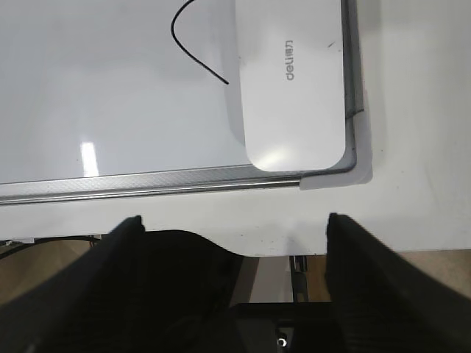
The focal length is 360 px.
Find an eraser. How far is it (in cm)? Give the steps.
Pixel: (294, 81)
Edges: (240, 86), (343, 83)
Span in the image = sqrt((343 - 240)^2 + (86 - 83)^2) = 103 px
Real span: about 6.1 cm
Distance = focal length * real span / span in the image = 360 * 6.1 / 103 = 21.3 cm
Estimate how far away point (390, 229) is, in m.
0.25
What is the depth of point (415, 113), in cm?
24.1
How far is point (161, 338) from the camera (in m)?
0.30
